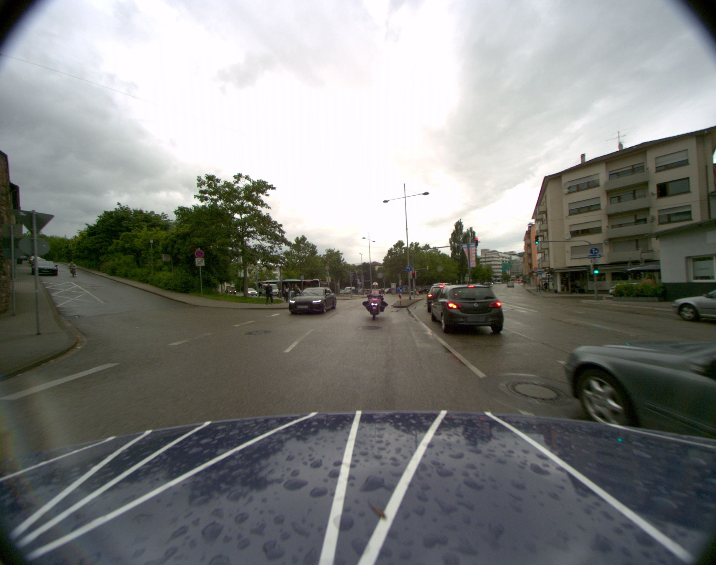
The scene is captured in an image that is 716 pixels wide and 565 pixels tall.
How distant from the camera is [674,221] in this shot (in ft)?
87.3

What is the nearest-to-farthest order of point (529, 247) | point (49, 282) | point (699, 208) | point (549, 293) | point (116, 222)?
point (49, 282) < point (699, 208) < point (549, 293) < point (116, 222) < point (529, 247)

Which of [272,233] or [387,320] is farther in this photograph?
[272,233]

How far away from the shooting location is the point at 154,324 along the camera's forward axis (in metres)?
10.6

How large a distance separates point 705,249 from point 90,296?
36840mm

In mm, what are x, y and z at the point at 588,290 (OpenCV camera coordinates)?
(29719, 668, 32659)

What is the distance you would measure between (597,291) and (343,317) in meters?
35.9

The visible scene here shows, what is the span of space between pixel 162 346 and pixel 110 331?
4102 millimetres

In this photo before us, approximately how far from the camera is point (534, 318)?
11.1m

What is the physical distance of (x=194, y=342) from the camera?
739cm

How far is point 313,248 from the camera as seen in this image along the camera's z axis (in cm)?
4066

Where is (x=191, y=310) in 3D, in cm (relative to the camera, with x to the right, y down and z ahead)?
(-989, 149, 1482)

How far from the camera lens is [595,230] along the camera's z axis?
3500 cm

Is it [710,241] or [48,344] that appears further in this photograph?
[710,241]

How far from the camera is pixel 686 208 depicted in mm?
25989

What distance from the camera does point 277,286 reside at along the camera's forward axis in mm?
42649

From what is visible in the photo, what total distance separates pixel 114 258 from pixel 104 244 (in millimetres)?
2838

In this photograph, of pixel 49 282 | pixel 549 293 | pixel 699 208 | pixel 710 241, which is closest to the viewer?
pixel 710 241

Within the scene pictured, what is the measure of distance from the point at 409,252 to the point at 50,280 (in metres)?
60.3

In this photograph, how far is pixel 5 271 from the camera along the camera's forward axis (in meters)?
11.1

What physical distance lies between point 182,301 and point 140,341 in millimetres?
11249

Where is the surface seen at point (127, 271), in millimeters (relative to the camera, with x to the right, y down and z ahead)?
(-28651, -1689, 31031)
